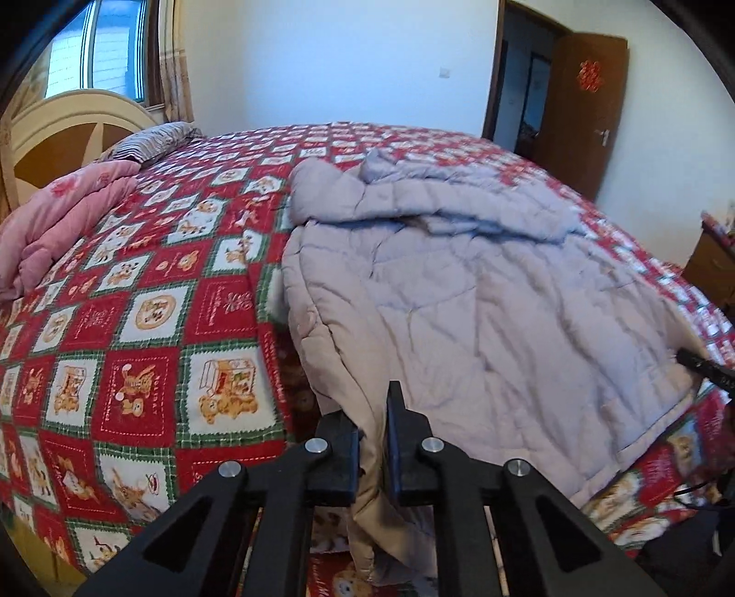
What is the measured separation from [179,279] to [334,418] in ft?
1.004

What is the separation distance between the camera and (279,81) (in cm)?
153.0

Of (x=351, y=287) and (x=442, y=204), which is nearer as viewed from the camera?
(x=351, y=287)

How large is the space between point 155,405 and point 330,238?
0.813ft

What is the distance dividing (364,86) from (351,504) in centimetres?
248.0

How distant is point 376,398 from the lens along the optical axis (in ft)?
0.372

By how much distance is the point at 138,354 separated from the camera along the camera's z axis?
0.209 metres

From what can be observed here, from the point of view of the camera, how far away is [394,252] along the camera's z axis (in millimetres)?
301

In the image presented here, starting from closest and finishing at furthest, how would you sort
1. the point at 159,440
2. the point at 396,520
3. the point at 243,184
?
the point at 396,520 → the point at 159,440 → the point at 243,184

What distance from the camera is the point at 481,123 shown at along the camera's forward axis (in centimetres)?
198.7

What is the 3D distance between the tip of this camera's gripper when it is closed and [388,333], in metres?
0.094

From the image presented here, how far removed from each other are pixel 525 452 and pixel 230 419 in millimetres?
222

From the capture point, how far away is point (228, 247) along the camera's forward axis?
0.339 meters

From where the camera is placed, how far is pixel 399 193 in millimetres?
343

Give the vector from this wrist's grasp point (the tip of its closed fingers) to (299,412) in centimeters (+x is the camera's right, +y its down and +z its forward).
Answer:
(-5.4, 3.8, 7.2)

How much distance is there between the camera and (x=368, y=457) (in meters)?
0.091

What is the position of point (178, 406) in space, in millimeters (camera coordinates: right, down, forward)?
(-160, 75, 187)

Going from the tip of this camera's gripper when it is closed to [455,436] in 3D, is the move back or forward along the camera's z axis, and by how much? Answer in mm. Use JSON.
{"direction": "forward", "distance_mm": 38}

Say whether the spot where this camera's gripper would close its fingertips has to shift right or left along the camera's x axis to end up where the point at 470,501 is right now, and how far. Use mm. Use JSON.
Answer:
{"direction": "right", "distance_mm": 24}

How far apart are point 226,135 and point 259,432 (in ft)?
5.162

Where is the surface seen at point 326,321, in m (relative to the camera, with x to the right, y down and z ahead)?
(-0.023, 0.003, 0.149)

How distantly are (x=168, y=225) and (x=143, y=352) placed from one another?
0.968 feet

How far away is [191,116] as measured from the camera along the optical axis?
1.313 m

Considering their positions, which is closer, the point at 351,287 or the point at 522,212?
the point at 351,287

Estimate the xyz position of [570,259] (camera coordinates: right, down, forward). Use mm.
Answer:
(290, -82, 327)

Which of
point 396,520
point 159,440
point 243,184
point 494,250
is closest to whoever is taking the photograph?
point 396,520

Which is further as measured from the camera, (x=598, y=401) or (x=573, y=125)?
(x=573, y=125)
